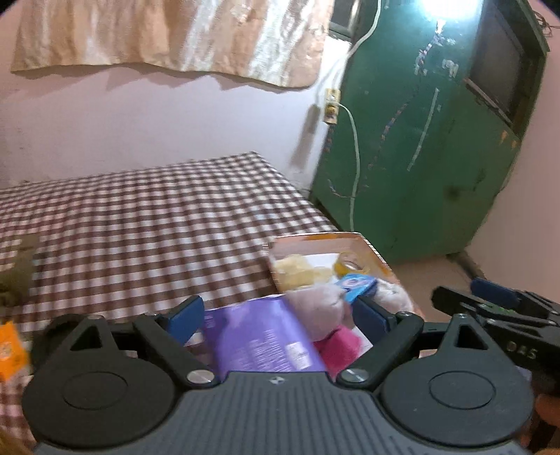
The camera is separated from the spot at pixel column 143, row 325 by 0.080 meters.
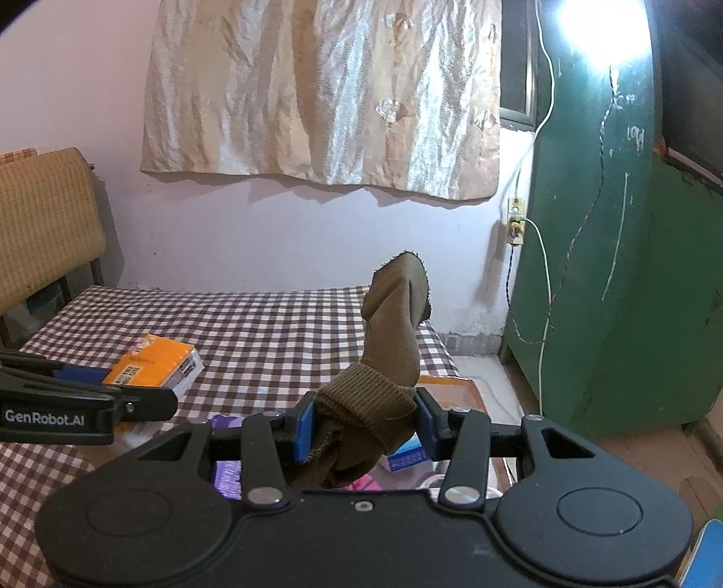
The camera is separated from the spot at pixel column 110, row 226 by 1.026 meters.
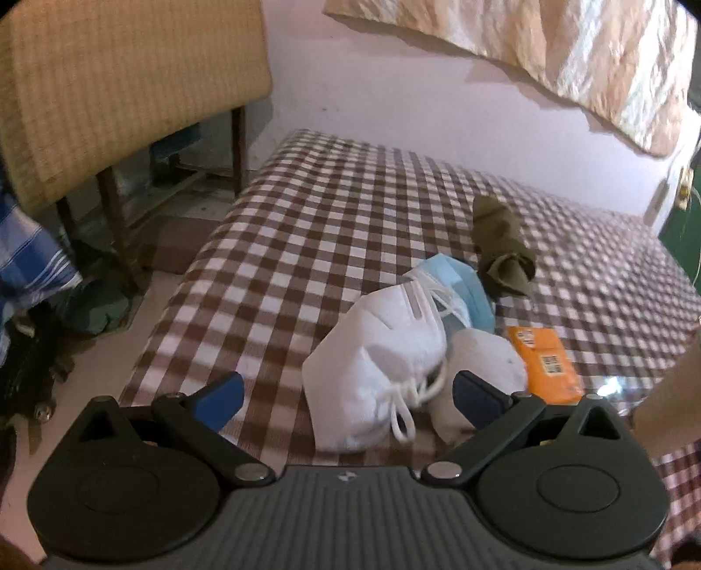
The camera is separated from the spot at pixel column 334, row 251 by 0.275 meters.
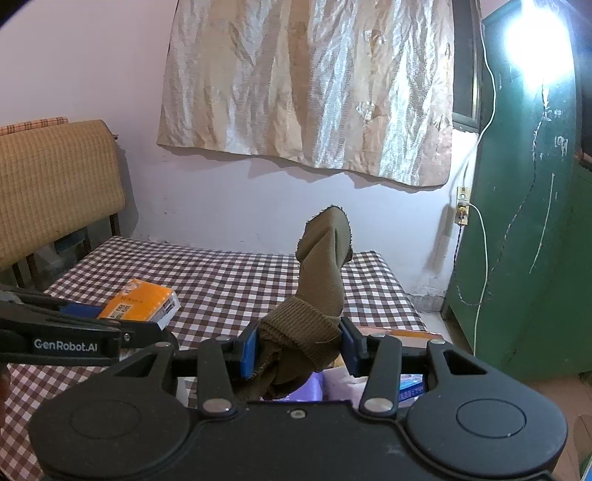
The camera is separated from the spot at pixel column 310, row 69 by 0.858 meters.
